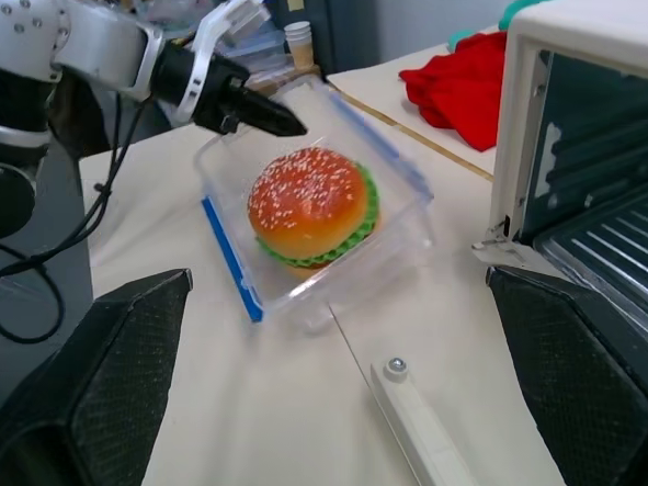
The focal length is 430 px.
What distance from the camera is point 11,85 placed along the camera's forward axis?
0.293 meters

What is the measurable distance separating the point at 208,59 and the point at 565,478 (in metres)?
0.349

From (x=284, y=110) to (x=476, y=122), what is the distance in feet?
0.766

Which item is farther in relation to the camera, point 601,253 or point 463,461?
point 601,253

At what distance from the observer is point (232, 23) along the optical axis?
34.0cm

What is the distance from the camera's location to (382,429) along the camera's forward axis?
0.250m

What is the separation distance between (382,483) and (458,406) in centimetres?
6.3

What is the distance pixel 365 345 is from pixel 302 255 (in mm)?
78

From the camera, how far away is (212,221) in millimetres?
429

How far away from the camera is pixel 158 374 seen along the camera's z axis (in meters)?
0.079

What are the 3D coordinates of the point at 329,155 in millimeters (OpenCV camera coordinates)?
(4, -68, 333)

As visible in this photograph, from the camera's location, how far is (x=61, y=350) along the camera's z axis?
64 mm

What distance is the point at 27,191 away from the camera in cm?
33.0

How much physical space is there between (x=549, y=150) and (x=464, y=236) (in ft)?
0.360

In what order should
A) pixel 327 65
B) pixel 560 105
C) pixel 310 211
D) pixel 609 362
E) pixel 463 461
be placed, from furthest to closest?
pixel 327 65 → pixel 310 211 → pixel 560 105 → pixel 463 461 → pixel 609 362

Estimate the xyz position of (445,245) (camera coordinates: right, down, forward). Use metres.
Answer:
(0.102, 0.002, 0.362)

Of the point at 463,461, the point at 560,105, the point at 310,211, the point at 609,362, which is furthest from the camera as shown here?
the point at 310,211

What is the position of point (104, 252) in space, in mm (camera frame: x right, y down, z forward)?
(-218, 10, 428)

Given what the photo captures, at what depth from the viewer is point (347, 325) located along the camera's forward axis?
315 mm

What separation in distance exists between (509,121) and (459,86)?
0.269 m

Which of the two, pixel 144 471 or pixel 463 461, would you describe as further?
pixel 463 461

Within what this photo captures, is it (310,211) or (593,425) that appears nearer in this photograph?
(593,425)

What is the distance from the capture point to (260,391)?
284 mm
